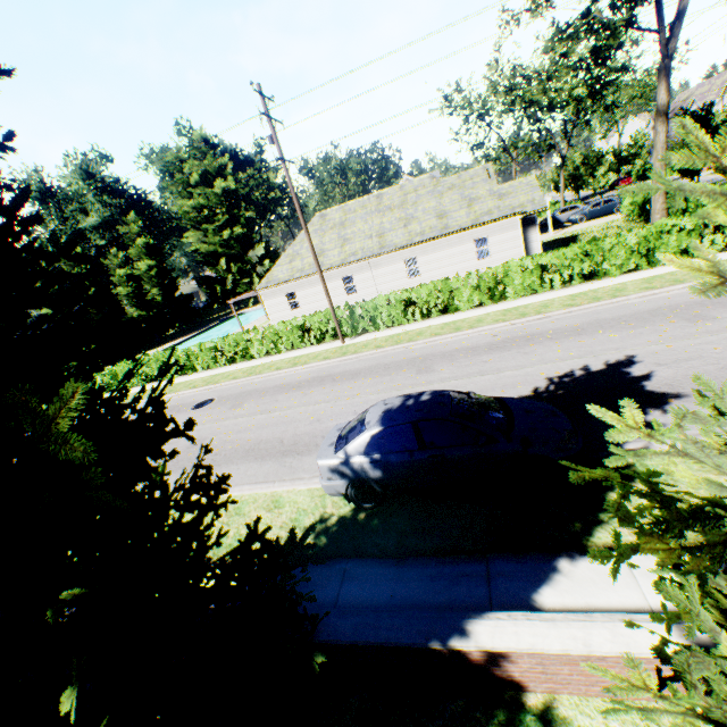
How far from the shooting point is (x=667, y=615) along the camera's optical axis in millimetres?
3203

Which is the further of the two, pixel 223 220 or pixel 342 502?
pixel 223 220

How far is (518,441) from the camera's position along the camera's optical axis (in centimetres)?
609

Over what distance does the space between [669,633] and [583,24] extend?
23.5m

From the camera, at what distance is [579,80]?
34531 millimetres

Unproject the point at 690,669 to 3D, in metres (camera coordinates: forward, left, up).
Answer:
(1.99, -1.79, -1.67)

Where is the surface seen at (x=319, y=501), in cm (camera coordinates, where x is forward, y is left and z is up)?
(772, 93, -293)

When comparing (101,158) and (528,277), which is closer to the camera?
(528,277)

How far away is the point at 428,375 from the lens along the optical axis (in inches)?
488

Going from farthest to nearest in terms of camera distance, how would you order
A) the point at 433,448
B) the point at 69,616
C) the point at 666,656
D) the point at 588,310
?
the point at 588,310, the point at 433,448, the point at 69,616, the point at 666,656

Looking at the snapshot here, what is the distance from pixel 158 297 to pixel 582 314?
52.8 meters

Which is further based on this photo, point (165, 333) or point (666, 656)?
point (165, 333)

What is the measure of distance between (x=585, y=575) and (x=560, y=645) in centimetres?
156

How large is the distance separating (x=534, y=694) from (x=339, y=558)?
3224mm

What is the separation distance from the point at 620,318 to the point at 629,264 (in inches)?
214

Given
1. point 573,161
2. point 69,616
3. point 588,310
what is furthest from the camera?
point 573,161

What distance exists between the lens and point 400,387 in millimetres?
12109

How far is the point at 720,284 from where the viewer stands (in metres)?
1.57

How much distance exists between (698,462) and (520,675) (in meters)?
3.07

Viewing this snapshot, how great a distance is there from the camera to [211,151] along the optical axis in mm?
51438

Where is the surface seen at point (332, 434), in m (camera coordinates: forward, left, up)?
(7.96, 0.68, -1.55)

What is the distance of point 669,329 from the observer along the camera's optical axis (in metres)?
10.4

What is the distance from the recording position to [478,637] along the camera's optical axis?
12.4 feet
